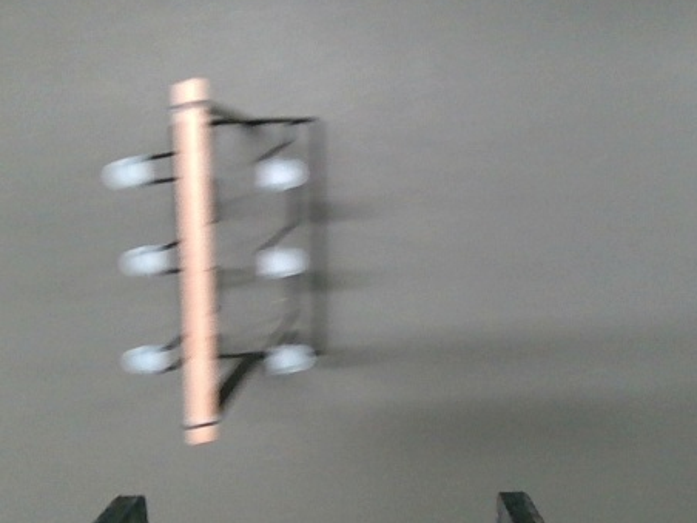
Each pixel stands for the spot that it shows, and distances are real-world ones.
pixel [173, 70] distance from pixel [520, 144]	32.7 cm.
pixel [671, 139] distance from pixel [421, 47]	24.5 cm.
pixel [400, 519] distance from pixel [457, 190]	34.4 cm.
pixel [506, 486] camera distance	59.9 cm.
